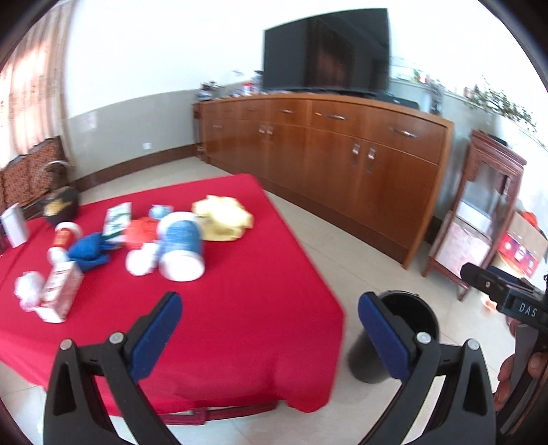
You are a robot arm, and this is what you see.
Operator: What depth does the camera see the red tablecloth at [247, 291] at? Use inches. Round it. Answer in a sentence.
Robot: It's 10 in away.
Operator: Are the camera and the trash at [182, 240] less than 5 in apart?
Robot: Nope
Operator: What's the distance from my viewpoint to the point at [162, 136]? Use inches. Round it. Tell me briefly.
Robot: About 90 in from the camera.
Operator: Please give distance of the trash at [182, 240] from the red tablecloth at [247, 291]. Use inches. Round it. Tell me briefly.
Robot: Roughly 4 in.
Operator: does the point at [267, 165] sit further than 40 in away from the lens
Robot: Yep
